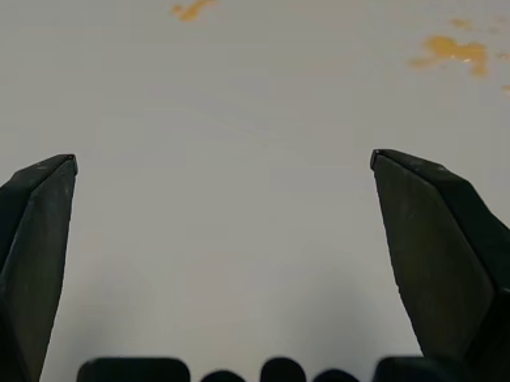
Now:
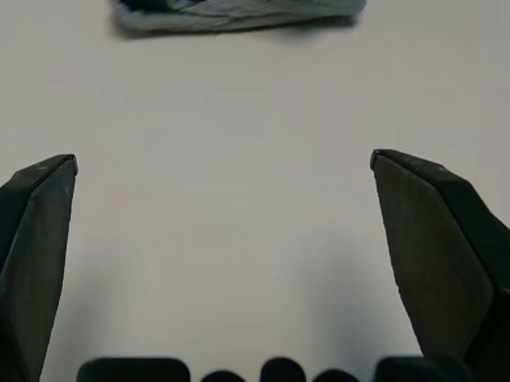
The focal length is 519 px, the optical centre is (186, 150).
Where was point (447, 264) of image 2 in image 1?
on the gripper
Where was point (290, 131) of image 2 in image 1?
[290, 142]
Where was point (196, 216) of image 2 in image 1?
[197, 225]
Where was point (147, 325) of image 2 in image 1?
[149, 332]
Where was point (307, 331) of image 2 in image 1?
[308, 339]
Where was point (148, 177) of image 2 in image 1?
[149, 186]
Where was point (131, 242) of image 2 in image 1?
[133, 250]
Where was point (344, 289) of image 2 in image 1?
[344, 298]
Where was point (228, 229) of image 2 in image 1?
[229, 238]
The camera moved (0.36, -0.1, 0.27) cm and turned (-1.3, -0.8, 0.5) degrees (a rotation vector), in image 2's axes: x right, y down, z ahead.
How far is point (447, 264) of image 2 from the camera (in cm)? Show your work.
In image 1: it moves with the camera, so can't triangulate
Depth by eye ≈ 10.1 cm
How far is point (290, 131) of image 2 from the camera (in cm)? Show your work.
In image 1: (290, 142)
Lens distortion: small
Without the rotation = (290, 142) rotated by (1.3, 0.8, -0.5) degrees = (298, 129)
Shift in x = 298 - 290 = 8 px, too small to triangulate
Depth by eye ≈ 23.7 cm
